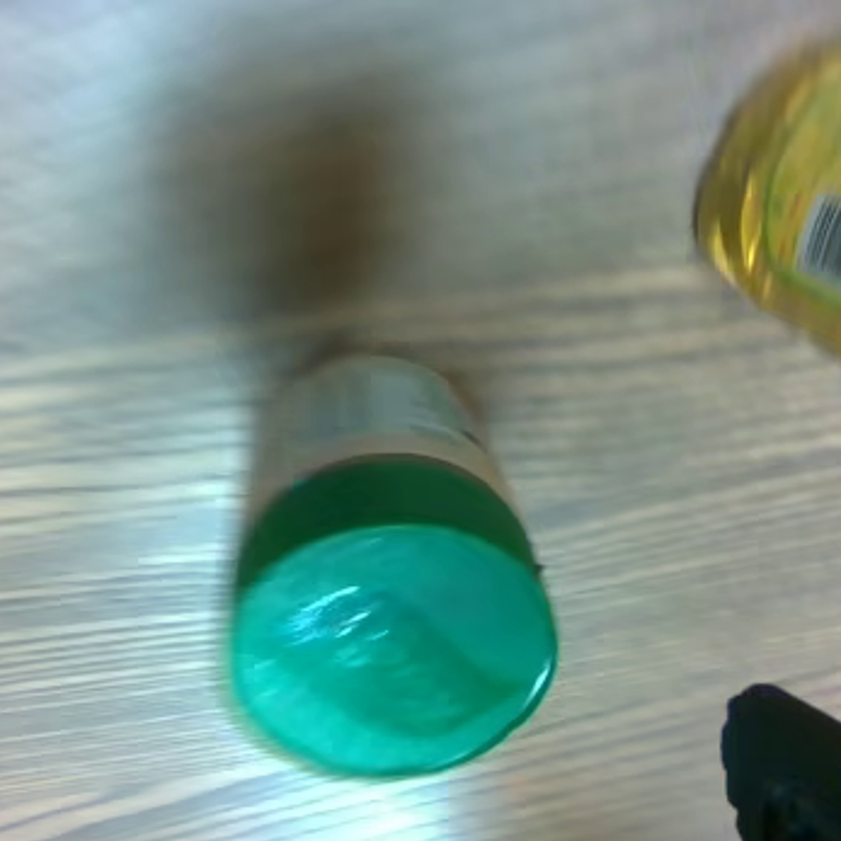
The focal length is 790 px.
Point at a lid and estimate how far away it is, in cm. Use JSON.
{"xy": [396, 645], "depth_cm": 14.6}
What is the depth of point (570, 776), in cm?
29.7
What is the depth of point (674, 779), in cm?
30.0
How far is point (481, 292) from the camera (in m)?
0.21
